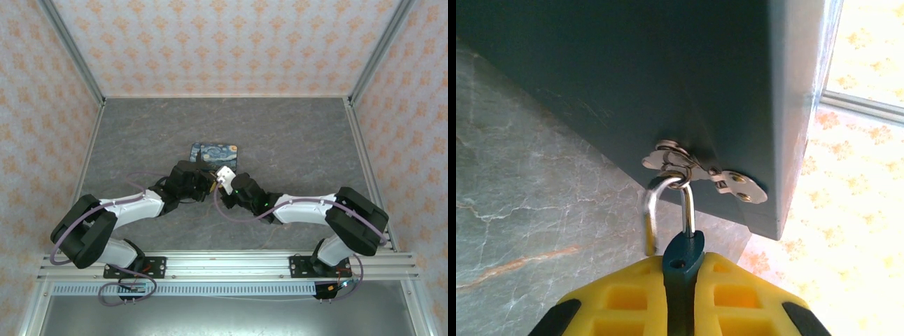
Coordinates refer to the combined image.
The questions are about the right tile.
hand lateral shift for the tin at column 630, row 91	1 cm left
